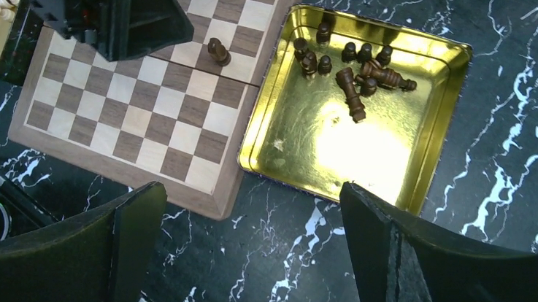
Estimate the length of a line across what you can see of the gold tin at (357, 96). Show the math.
Physical span ≈ 17.6 cm
Edges: (325, 197), (381, 22)
Apparent span = sqrt((381 - 325)^2 + (197 - 22)^2) = 184 px
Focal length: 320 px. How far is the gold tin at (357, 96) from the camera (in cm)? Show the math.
Depth = focal length * physical span / apparent span = 320 * 17.6 / 184 = 30.6 cm
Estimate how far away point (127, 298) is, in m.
0.11
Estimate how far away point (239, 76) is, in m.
0.33
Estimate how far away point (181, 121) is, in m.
0.34
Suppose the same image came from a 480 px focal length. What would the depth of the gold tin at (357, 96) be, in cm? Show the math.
Depth = focal length * physical span / apparent span = 480 * 17.6 / 184 = 45.9 cm
